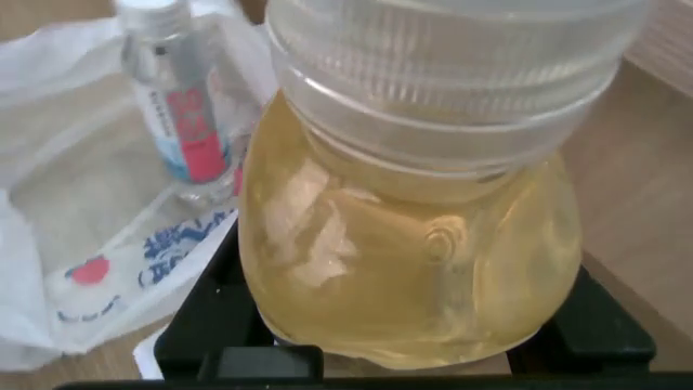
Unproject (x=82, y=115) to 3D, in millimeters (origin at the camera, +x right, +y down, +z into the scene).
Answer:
(-250, -74, 333)

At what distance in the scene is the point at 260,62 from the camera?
318 millimetres

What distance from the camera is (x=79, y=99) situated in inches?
12.69

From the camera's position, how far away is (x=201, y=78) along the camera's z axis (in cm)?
24.4

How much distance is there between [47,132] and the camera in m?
0.32

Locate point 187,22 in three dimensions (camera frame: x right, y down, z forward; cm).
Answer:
(-10.3, -11.2, 22.9)

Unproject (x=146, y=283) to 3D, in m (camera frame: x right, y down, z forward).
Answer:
(-0.164, 0.074, 0.289)

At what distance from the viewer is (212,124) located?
271mm

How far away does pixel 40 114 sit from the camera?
0.31 metres

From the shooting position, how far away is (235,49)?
303 millimetres

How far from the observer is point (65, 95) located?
1.029ft

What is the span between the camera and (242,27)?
0.29 m
